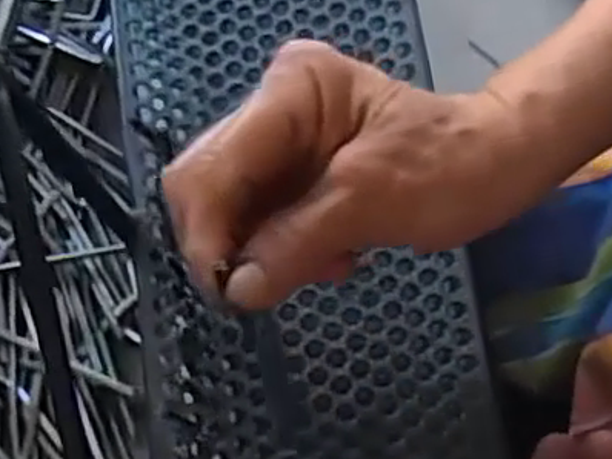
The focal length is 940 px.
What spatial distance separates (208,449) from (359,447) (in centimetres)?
7.7

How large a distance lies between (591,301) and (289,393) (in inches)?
6.33

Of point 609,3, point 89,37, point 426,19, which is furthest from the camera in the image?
point 426,19

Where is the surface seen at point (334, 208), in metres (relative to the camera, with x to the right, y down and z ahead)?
(0.009, -0.006, 0.288)

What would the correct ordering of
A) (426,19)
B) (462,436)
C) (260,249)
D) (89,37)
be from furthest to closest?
(426,19) > (89,37) > (462,436) > (260,249)

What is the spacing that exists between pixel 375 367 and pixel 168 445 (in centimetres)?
11.4

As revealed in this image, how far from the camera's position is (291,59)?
0.294m

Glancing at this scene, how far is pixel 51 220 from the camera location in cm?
51.6

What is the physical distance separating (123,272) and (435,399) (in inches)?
6.96

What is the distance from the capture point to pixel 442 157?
294 millimetres

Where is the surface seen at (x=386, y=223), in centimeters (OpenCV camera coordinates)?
(2.5, -0.2, 29.3)

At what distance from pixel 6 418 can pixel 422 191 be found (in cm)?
28.4

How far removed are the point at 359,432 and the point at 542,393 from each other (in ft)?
0.346

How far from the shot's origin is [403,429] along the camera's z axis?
1.563ft

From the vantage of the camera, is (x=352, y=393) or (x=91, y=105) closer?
(x=352, y=393)

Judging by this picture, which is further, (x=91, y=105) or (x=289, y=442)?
(x=91, y=105)

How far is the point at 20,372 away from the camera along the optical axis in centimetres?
48.4

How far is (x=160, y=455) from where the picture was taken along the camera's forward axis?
0.473 metres

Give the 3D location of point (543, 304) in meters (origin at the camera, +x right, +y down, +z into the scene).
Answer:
(0.129, 0.041, 0.505)

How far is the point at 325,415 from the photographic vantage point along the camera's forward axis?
1.579 ft

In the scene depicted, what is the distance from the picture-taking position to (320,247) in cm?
29.0

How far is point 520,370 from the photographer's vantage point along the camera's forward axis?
0.509 m

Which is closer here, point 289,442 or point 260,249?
point 260,249
